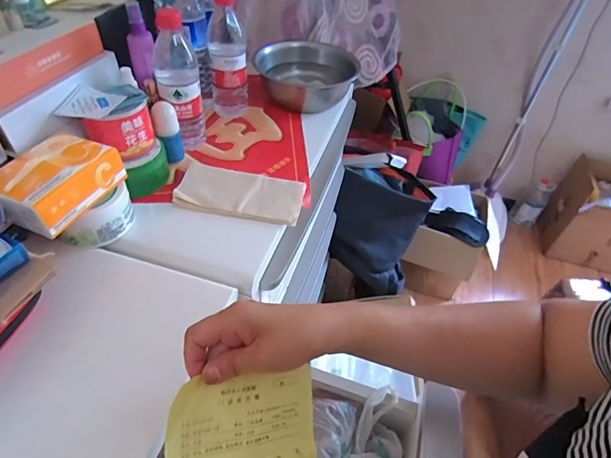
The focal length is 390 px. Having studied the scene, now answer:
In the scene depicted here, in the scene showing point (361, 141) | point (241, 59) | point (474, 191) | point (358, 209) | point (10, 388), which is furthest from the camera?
point (474, 191)

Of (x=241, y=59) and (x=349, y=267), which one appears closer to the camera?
(x=241, y=59)

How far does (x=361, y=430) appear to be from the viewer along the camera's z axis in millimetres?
432

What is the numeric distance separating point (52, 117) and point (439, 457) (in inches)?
23.03

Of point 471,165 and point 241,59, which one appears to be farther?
point 471,165

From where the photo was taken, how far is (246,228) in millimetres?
540

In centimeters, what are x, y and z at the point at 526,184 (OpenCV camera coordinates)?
(101.7, -20.6, 180.3)

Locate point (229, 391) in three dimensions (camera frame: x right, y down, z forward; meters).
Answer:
(-0.063, 0.135, 0.326)

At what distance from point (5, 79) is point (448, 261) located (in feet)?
4.307

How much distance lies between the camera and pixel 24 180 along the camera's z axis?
40.2 cm

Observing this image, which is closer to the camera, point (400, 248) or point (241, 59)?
point (241, 59)

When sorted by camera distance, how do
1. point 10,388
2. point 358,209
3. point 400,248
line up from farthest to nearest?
1. point 400,248
2. point 358,209
3. point 10,388

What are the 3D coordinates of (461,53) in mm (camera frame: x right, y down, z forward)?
(634, -716, 1599)

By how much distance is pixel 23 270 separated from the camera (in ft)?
1.277

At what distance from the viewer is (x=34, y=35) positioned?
476mm

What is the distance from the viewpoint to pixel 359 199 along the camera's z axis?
3.679 ft

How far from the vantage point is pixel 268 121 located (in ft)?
2.391

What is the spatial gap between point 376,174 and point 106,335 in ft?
3.185

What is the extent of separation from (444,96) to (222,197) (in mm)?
1466

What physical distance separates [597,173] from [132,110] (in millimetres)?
1910

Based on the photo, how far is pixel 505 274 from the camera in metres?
1.992

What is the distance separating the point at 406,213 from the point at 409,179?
0.152 meters

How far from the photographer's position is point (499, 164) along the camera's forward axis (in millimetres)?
1697
